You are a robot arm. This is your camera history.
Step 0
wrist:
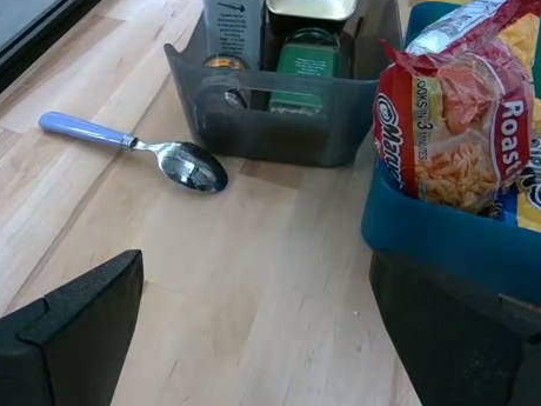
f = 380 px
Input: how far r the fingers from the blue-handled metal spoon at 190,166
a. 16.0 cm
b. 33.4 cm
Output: a. 16.0 cm
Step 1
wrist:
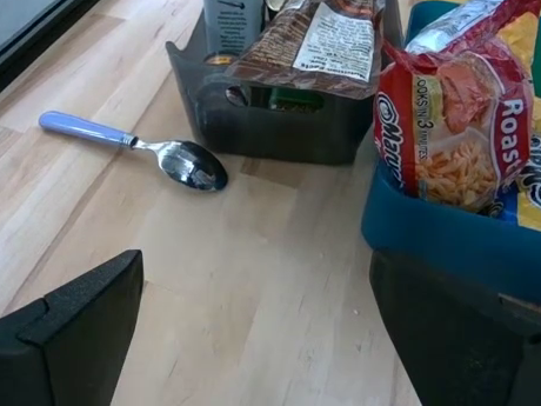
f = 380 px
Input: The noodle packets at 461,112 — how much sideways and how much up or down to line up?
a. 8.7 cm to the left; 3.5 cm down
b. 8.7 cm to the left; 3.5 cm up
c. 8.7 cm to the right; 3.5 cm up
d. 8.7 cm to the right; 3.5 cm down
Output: c. 8.7 cm to the right; 3.5 cm up
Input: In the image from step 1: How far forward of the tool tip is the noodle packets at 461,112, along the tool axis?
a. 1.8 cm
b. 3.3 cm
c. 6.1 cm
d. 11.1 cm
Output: c. 6.1 cm
